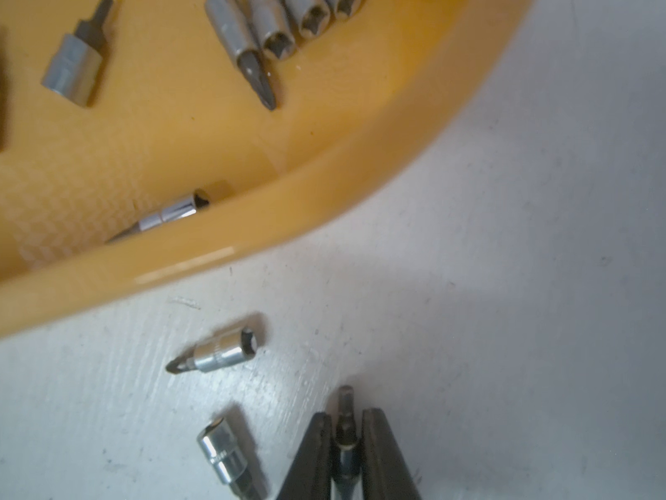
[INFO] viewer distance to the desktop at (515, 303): 10 cm
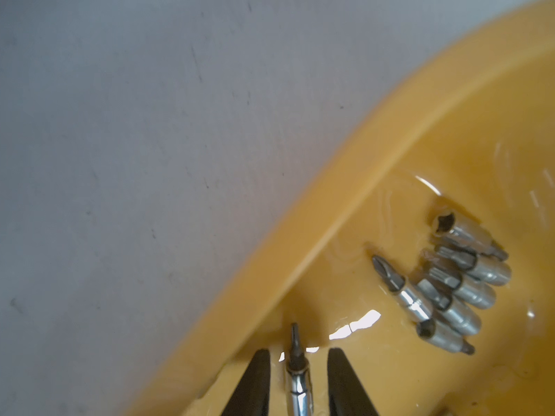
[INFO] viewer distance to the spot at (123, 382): 10 cm
